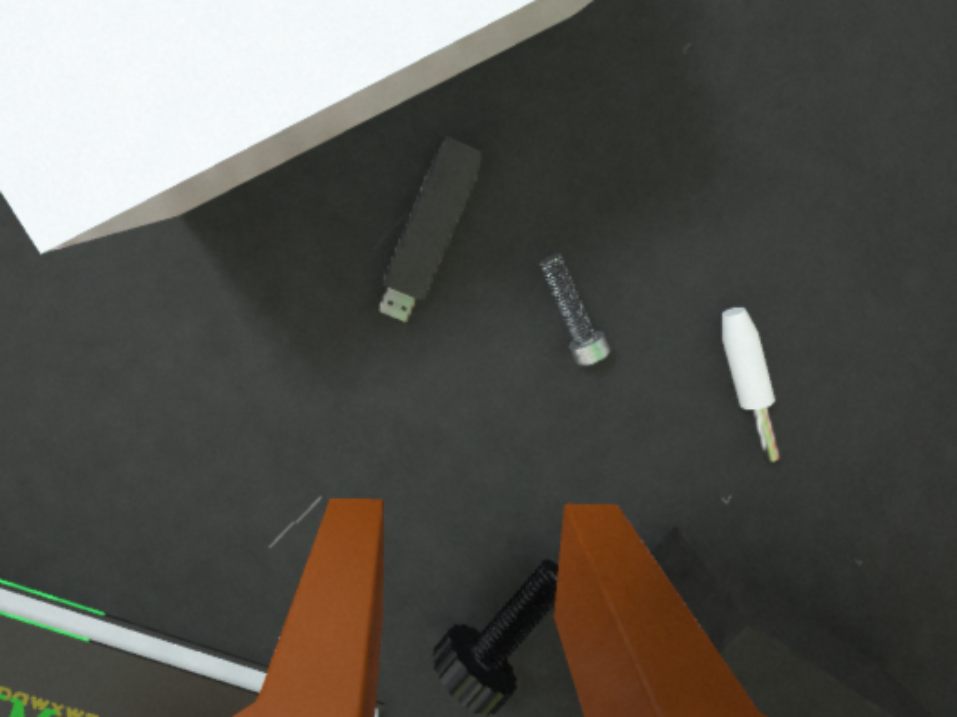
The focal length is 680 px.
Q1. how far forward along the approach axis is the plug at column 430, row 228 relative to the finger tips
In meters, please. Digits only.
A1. 0.070

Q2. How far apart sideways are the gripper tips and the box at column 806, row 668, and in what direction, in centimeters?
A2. right 8.3

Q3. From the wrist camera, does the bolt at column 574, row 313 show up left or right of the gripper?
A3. right

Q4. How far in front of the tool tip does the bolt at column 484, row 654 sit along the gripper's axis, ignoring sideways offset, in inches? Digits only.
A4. 2.5

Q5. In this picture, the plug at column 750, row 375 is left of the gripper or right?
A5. right

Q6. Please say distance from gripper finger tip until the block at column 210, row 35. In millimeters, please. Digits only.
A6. 87

